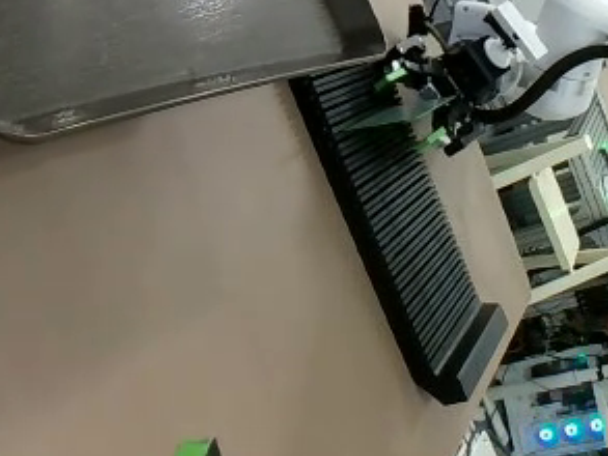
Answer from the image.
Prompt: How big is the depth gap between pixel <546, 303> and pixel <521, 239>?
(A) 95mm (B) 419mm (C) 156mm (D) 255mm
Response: B

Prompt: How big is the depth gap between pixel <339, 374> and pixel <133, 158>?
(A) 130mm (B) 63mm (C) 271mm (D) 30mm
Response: A

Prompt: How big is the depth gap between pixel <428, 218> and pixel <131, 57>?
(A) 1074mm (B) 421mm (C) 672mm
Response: B

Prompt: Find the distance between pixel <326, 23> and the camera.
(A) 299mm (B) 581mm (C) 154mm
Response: B

